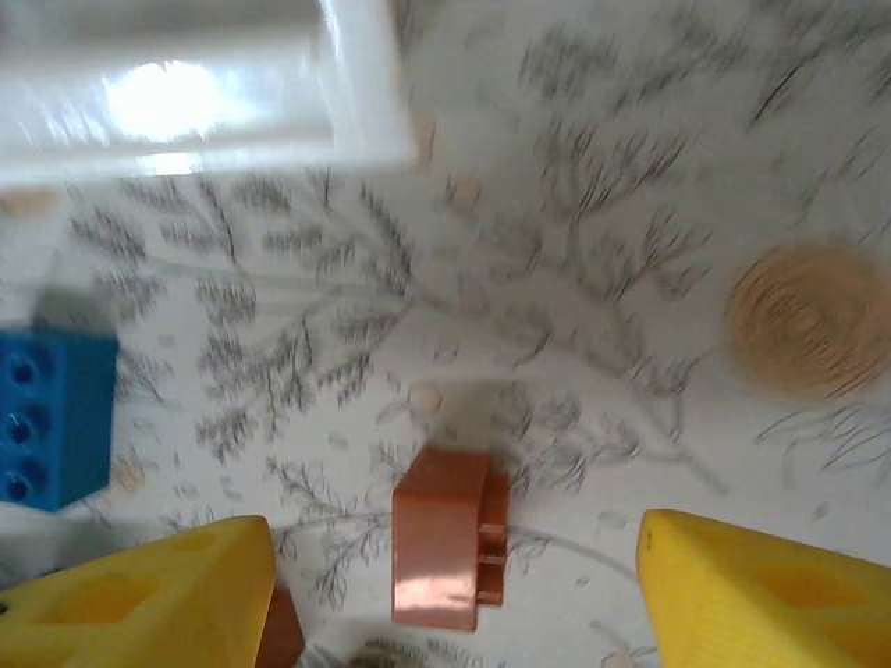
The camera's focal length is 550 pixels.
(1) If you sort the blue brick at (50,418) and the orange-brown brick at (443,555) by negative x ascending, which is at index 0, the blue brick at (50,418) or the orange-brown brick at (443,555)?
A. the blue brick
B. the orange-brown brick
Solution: B
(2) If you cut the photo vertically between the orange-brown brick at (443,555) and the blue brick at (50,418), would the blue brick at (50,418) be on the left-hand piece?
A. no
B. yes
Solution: B
